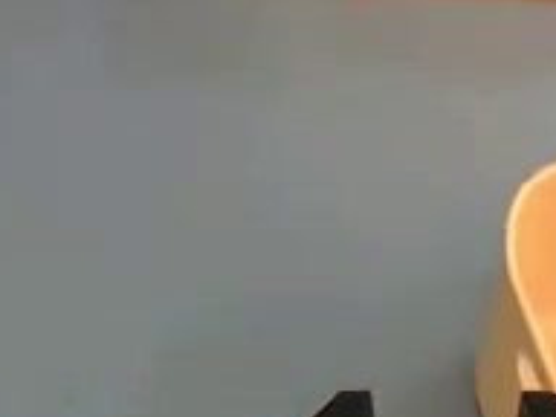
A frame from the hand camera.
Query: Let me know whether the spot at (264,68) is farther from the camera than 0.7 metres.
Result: Nope.
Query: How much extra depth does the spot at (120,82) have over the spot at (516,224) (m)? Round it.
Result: 0.13 metres.
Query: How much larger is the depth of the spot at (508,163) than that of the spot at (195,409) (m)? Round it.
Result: 0.07 metres.
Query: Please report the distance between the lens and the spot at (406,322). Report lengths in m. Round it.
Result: 0.33 metres.
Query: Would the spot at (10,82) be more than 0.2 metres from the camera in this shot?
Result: Yep.
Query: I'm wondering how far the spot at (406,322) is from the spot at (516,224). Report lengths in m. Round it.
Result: 0.08 metres.
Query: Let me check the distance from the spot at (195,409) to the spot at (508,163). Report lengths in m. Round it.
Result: 0.16 metres.
